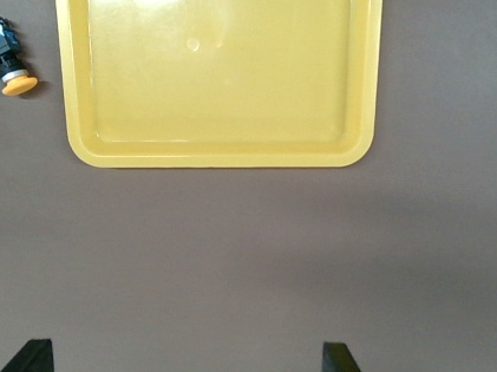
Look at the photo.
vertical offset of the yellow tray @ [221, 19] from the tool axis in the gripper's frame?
20.0 centimetres up.
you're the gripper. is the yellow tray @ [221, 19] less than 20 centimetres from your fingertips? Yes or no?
No.
